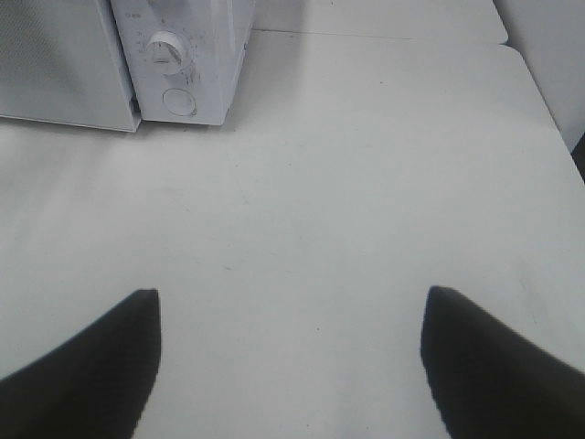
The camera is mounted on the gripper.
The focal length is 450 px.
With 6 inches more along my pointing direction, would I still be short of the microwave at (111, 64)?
yes
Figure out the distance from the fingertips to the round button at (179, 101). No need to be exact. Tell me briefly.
Around 17 inches, I'd say.
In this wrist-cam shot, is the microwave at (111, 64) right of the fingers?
no
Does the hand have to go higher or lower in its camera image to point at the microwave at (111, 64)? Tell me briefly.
Shift up.
